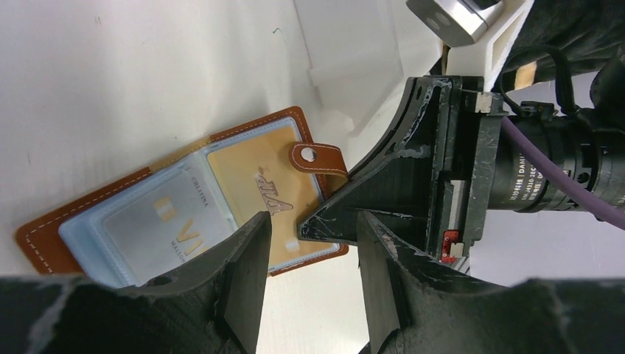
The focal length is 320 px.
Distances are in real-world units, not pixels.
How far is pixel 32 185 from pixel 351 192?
14.9 cm

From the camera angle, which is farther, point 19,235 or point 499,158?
point 499,158

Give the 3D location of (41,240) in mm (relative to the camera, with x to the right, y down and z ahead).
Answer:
(-111, 25, 126)

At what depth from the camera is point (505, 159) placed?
0.165 metres

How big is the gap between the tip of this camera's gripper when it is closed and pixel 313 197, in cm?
5.5

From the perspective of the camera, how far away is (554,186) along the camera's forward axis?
16.2 cm

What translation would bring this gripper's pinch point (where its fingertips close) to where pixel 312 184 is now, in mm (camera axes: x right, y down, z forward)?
(-1, -15, 52)

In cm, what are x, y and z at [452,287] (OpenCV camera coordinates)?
(2.7, 2.2, 6.4)

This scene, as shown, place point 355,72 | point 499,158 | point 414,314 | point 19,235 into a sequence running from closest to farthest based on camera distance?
point 414,314 → point 19,235 → point 499,158 → point 355,72

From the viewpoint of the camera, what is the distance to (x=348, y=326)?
1.027 ft

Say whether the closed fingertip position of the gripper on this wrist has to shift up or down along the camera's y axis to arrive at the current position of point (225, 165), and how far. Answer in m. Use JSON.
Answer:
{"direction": "up", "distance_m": 0.026}

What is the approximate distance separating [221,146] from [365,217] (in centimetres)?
10.0

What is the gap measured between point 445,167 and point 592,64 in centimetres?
47.9

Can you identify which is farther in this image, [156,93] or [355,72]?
[355,72]

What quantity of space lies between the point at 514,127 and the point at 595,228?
2.045 feet

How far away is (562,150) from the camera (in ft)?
0.535

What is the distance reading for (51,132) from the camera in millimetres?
131

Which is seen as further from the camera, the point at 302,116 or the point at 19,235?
the point at 302,116

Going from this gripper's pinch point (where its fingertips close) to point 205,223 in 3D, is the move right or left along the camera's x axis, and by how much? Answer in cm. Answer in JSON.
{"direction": "left", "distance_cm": 6.1}

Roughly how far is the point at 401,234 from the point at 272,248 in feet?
0.273

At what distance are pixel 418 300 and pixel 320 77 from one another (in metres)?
0.240

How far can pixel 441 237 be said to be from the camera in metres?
0.173

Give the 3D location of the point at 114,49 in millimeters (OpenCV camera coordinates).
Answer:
(-97, -61, 151)

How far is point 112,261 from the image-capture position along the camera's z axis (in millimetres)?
140

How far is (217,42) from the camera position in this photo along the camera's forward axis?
198 millimetres

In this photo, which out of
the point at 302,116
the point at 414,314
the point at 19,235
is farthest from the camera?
the point at 302,116

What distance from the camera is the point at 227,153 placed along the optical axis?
0.189 metres
